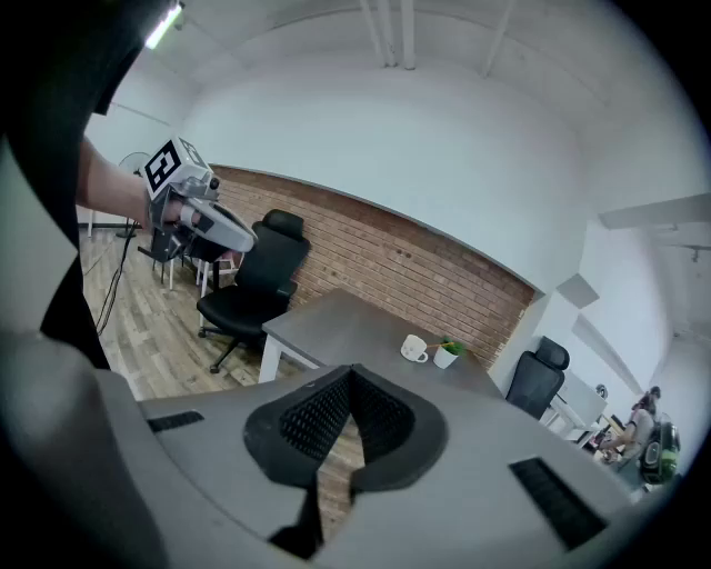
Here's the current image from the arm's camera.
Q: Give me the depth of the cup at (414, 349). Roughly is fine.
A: The depth of the cup at (414, 349) is 70 cm.
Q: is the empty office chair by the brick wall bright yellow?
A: No, that chair is black.
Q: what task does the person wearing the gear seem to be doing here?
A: collecting demos with handheld grippers
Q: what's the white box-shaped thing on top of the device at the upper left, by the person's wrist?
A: It's a cube with black and white fiducial markers on its faces.
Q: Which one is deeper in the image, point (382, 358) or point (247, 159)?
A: Out of point (247, 159) and point (382, 358), the one further from the camera is point (247, 159).
